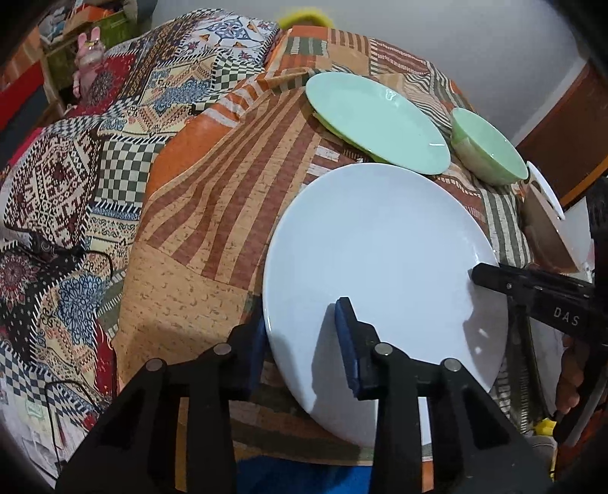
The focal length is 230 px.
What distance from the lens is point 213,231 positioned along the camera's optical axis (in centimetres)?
14.8

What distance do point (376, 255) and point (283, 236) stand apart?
6.1cm

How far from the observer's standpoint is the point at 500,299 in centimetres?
14.0

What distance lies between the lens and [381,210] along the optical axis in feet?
0.506

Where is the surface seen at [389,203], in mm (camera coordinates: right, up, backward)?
(60, 30, -157)

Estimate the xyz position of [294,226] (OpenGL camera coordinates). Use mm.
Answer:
(-6, 11, -125)

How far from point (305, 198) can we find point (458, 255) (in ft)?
0.429

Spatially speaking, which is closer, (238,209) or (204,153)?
(238,209)

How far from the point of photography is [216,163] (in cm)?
19.7

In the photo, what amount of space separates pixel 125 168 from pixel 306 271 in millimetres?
313

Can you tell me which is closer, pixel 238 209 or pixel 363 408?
pixel 363 408

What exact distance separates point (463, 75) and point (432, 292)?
1.832m

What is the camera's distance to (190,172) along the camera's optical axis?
0.196 metres

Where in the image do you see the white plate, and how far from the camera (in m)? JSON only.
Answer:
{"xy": [380, 266], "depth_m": 0.141}

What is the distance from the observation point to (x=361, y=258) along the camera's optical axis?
13.9 cm

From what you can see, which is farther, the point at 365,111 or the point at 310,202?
the point at 365,111

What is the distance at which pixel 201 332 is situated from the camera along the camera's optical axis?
4.40 inches

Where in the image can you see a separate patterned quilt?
[76, 182]

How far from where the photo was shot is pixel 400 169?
164 millimetres
